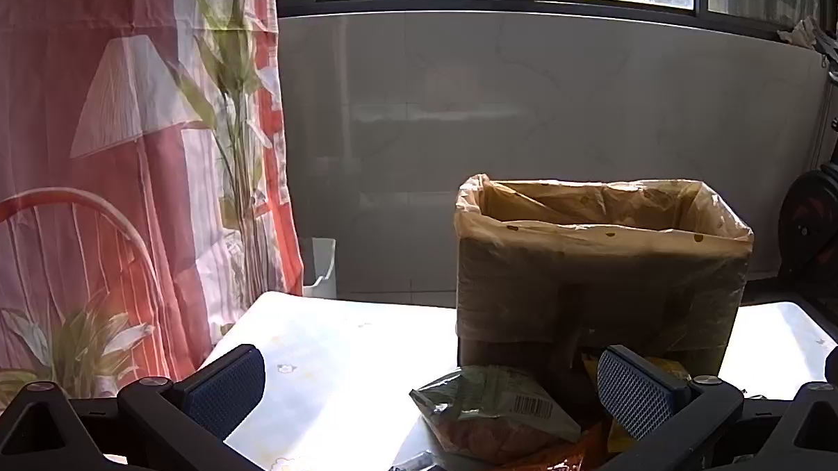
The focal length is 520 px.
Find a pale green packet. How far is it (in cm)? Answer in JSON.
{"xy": [495, 406], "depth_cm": 43.2}
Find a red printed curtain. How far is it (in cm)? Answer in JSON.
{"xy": [57, 70], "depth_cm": 38.4}
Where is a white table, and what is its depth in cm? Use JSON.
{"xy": [314, 369], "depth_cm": 64.3}
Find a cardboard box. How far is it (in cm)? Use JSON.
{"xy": [599, 286], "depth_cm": 48.1}
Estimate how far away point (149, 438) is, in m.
0.075
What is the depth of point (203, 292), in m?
0.712
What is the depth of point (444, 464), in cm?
47.7
